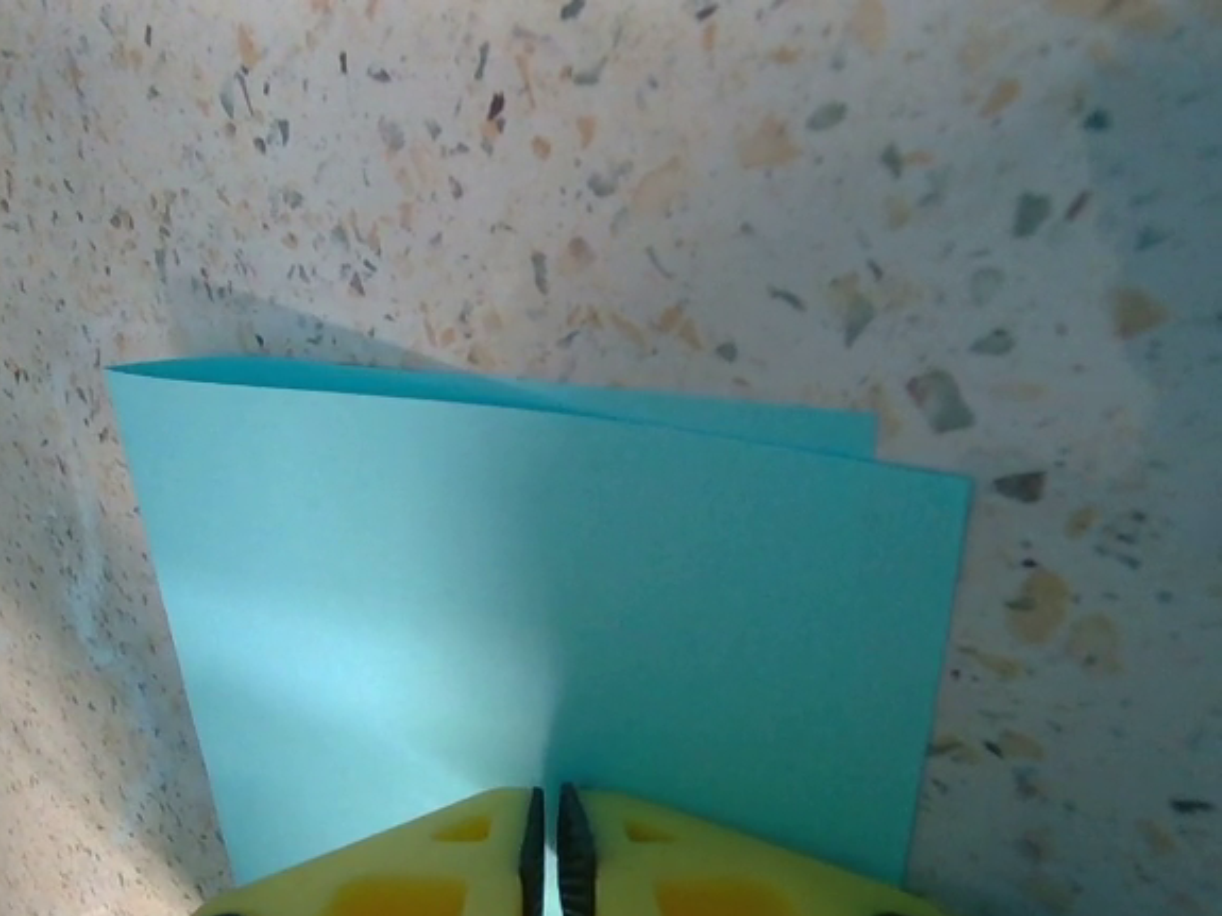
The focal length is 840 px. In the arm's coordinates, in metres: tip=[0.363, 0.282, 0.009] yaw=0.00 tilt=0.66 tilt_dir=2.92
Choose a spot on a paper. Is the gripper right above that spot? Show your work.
Paper: at (436, 600)
Spot straight below the gripper: (558, 826)
Error right in the picture ~ -0.015 m
Error up in the picture ~ 0.025 m
Picture right, in the arm's axes = (cos(yaw), sin(yaw)) = (cos(0.00), sin(0.00)) = (1.000, 0.000)
Picture up, in the arm's axes = (-sin(yaw), cos(yaw)) = (0.000, 1.000)
Move = error right * picture right + error up * picture up = -0.015 * (1.000, 0.000) + 0.025 * (0.000, 1.000) = (-0.015, 0.025) m
Goal = tip + move = (0.363, 0.282) + (-0.015, 0.025) = (0.348, 0.307) m
Length of the move = sqrt((-0.015)**2 + 0.025**2) = 0.029 m
Lined up (within 0.02 m)? 0.029 >= 0.02, so no
